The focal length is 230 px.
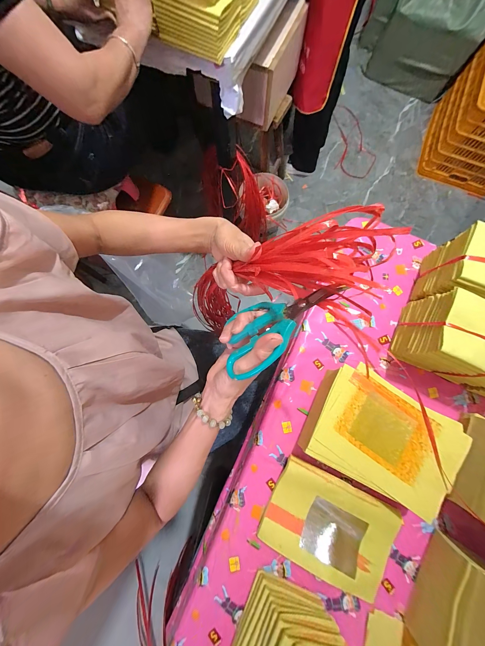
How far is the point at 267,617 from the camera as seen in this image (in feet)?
1.126

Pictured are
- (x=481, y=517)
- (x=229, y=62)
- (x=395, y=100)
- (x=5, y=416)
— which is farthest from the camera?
(x=395, y=100)

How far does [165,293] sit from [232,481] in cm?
60.9

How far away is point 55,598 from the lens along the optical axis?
16.5 centimetres

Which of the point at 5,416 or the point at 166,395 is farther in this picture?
the point at 166,395

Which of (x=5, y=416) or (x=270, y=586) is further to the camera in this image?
(x=270, y=586)

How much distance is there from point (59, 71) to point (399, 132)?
188.9cm

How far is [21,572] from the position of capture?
161 millimetres

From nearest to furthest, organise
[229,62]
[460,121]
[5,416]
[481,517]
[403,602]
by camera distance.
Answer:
[5,416], [481,517], [403,602], [229,62], [460,121]

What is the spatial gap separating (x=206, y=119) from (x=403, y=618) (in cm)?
184.2

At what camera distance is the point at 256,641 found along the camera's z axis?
34.1 cm

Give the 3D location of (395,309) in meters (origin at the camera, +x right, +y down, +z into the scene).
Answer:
(0.342, -0.030, 0.517)

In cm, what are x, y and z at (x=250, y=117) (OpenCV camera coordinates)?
(2.8, -77.5, 86.8)

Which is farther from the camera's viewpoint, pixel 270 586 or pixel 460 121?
pixel 460 121

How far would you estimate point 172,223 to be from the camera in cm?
35.1

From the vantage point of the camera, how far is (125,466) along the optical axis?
9.68 inches

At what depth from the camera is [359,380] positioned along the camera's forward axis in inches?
16.47

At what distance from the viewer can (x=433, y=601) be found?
385 mm

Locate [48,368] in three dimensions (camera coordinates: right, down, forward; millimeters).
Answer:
(-163, 38, 194)

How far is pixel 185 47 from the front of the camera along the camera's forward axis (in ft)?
1.770

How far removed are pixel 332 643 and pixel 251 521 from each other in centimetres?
17.7

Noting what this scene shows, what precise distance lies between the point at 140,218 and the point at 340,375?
16.69 inches

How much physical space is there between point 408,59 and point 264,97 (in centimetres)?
137.6
